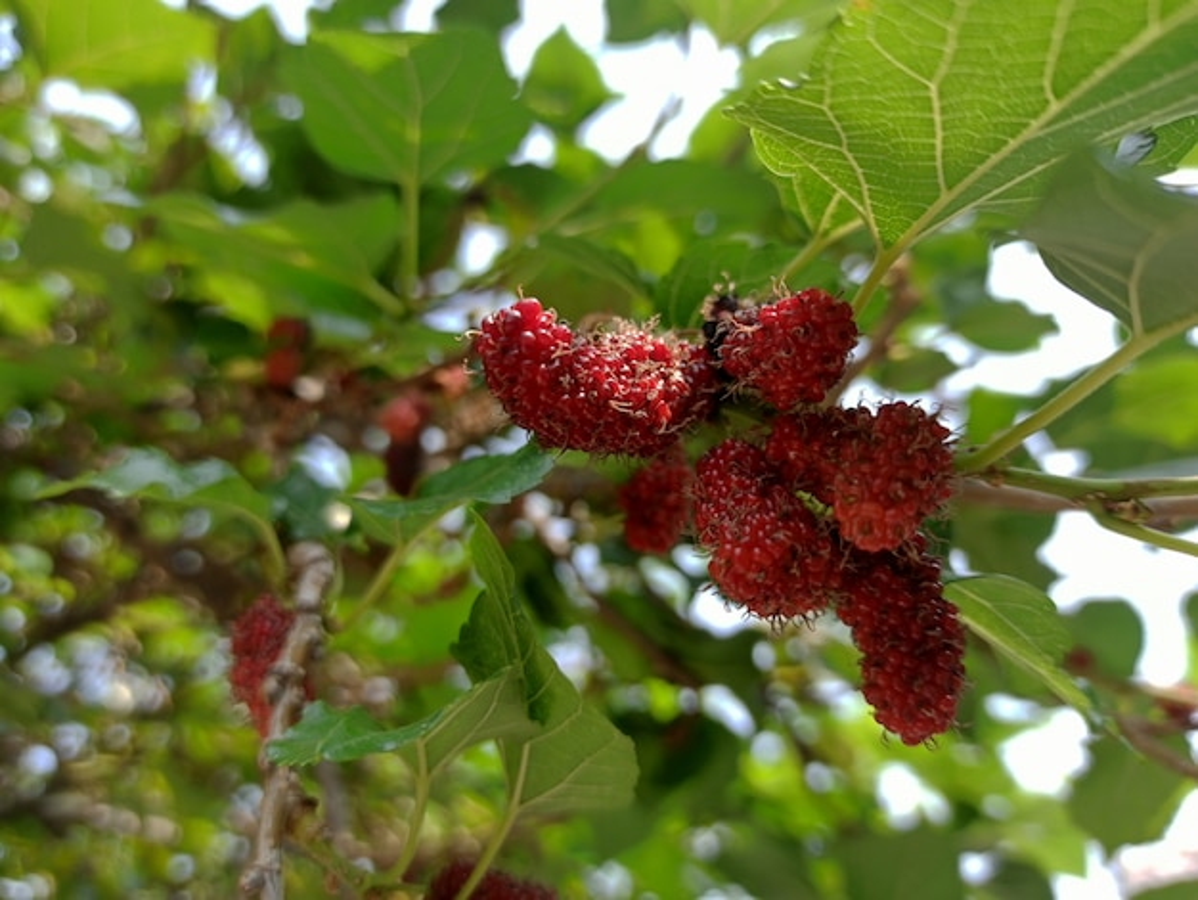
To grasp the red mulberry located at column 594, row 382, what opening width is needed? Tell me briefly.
Somewhere near 13 mm.

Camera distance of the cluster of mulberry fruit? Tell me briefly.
Roughly 173 mm.

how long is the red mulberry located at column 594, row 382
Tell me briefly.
I make the red mulberry located at column 594, row 382 about 25 mm.

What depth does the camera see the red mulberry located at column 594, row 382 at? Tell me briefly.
The depth is 176 mm.

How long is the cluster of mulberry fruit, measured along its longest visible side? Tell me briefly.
Around 57 mm, longest side.

